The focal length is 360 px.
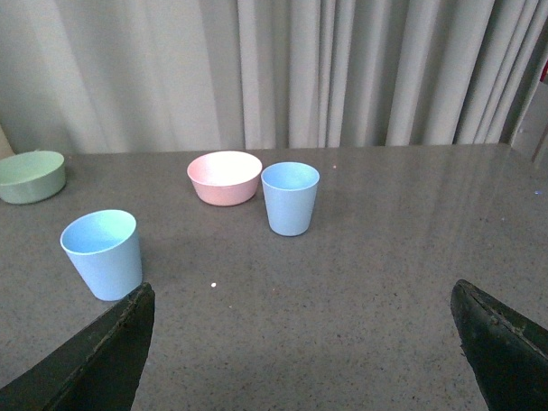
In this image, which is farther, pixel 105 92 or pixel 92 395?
pixel 105 92

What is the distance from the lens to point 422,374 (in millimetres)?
324

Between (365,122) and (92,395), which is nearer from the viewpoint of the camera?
(92,395)

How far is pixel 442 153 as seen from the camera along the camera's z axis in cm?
74.7

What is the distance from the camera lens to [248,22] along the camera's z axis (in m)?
0.604

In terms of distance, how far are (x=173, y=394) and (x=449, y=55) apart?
70.2 centimetres

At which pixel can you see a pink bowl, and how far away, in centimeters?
(224,178), 63.6 centimeters

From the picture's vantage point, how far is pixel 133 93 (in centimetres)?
69.4

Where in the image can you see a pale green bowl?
(25, 176)

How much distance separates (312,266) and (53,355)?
1.292ft

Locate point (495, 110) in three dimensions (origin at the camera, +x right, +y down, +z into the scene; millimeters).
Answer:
(447, -192, 725)

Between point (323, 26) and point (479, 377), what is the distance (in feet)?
2.090

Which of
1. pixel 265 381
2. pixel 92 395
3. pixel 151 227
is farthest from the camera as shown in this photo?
pixel 151 227

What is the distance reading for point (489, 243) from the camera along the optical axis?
1.595 ft

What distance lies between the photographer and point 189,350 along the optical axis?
1.136ft

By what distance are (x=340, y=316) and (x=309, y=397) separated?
0.321ft

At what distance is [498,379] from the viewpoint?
82 mm

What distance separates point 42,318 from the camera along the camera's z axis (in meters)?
0.380

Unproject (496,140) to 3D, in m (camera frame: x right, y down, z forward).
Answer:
(0.474, -0.140, 0.765)
